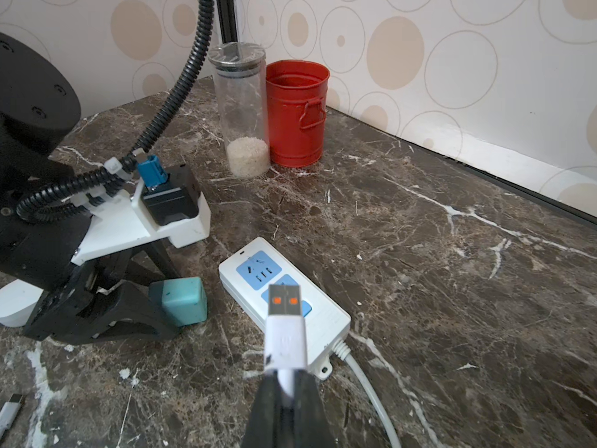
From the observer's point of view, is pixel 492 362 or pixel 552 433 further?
pixel 492 362

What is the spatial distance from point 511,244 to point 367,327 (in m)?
0.211

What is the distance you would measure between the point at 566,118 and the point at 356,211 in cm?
30.4

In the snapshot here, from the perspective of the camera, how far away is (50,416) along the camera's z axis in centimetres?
23.2

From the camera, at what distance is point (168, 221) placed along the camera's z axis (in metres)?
0.202

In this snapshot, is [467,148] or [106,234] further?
[467,148]

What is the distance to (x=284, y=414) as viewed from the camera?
0.259ft

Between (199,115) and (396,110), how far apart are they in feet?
1.222

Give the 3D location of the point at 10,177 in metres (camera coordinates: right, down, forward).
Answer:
(-0.160, -0.024, 0.159)

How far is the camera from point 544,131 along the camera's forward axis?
1.425ft

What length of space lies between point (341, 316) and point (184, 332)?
149 millimetres

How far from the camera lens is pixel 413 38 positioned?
1.616 feet

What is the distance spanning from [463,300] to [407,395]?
4.56 inches

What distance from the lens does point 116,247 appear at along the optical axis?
203 mm

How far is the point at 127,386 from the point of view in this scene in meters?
0.249

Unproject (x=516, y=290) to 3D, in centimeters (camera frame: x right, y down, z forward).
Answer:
(22.7, 6.5, 32.2)

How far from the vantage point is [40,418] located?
231 mm

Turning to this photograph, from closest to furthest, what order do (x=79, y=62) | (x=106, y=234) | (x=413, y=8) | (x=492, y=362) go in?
1. (x=106, y=234)
2. (x=492, y=362)
3. (x=413, y=8)
4. (x=79, y=62)

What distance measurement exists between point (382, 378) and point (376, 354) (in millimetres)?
19

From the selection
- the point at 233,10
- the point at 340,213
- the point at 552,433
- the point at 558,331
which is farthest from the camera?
the point at 233,10

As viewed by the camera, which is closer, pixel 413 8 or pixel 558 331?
pixel 558 331

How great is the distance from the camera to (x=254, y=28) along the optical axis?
705 mm

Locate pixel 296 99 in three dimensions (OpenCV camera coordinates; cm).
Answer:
(-0.3, -15.2, 39.1)
